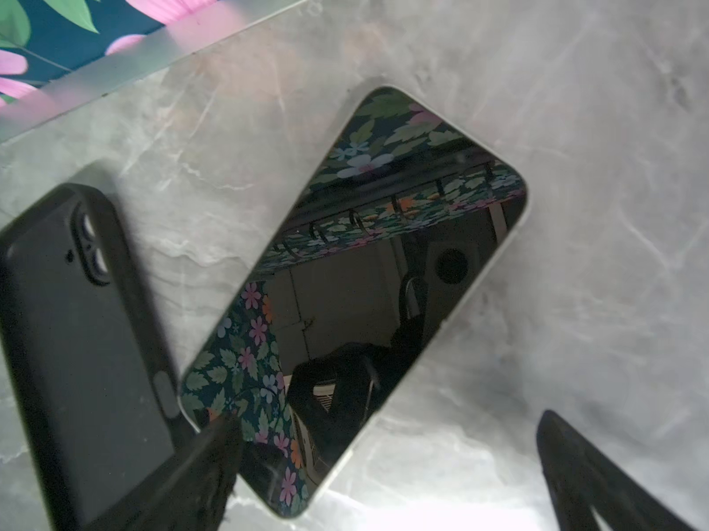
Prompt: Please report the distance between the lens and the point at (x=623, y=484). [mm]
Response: 61 millimetres

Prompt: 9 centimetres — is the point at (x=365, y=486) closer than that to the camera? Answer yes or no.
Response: no

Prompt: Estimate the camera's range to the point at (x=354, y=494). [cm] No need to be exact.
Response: 12 centimetres

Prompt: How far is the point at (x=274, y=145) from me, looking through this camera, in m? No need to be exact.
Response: 0.13 metres

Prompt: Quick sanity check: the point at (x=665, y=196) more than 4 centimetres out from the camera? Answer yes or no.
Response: yes

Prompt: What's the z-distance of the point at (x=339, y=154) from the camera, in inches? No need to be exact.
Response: 5 inches

